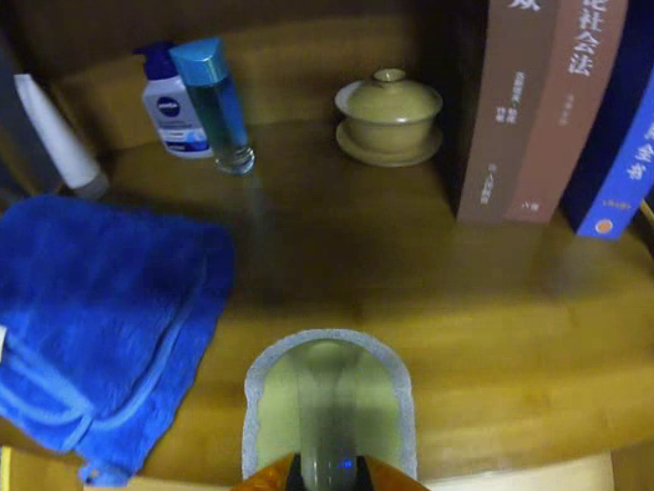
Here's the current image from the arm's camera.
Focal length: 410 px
how far away is the folded blue towel at 79,322 from the camera in this shot
Report lengths in cm. If it isn't there, say "N/A". Answer: I'd say 19.0 centimeters.
Between the spot at 493,204 and the spot at 65,436, which is further from where the shot was taken? Answer: My answer is the spot at 493,204.
Give me the range from the camera to the wooden countertop at 522,328. Report lengths in cm. If it isn't there, say "N/A". Answer: Approximately 22.5 centimeters.
Work out how far the spot at 137,322 is from the spot at 74,61. Report lengths in cm. Answer: Close to 31.4 centimeters.
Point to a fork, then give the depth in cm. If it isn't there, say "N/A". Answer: N/A
how far apart the spot at 184,472 and the white-and-blue bottle at 173,110
Report lengths in cm. If it isn't there, say "N/A". Answer: The distance is about 31.9 centimeters.
